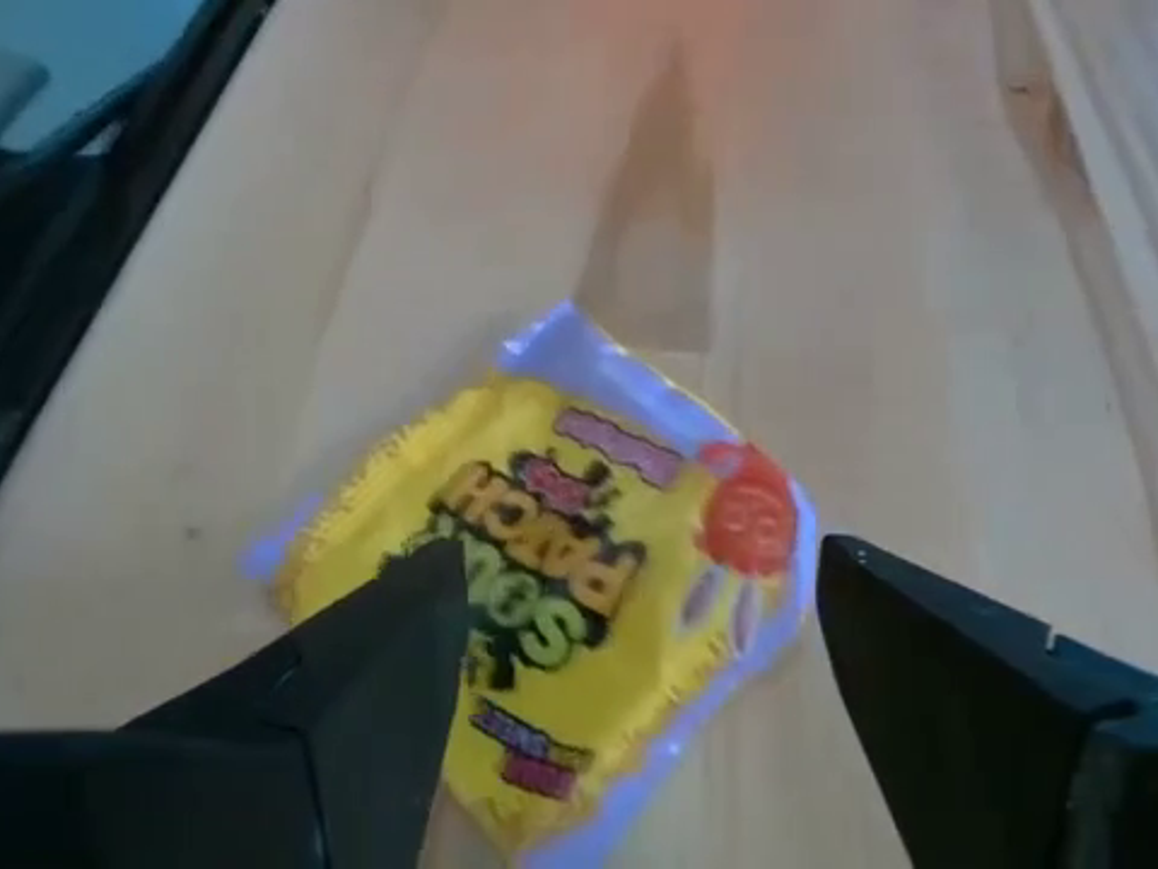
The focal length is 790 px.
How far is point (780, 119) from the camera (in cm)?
20.7
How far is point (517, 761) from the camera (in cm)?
11.2
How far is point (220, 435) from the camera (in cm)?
15.3
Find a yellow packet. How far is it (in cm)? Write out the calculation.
Pixel: (630, 522)
Edge pixels: (396, 432), (706, 719)
Size in the image = √((706 - 396)² + (719 - 432)²) = 422 px
True size ≈ 7.3 cm
Distance = focal length · true size / size in the image = 790 · 7.3 / 422 = 13.7 cm
